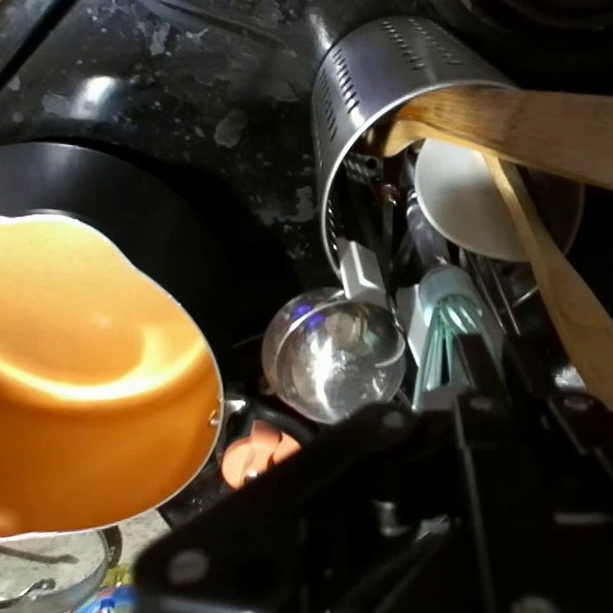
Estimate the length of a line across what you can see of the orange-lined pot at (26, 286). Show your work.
Actual size ≈ 24.3 cm
Opposite edges: (28, 144), (28, 533)
Size in the image = 533 - 144 = 389 px
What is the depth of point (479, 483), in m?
0.095
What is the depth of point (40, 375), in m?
0.484
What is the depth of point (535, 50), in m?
0.419
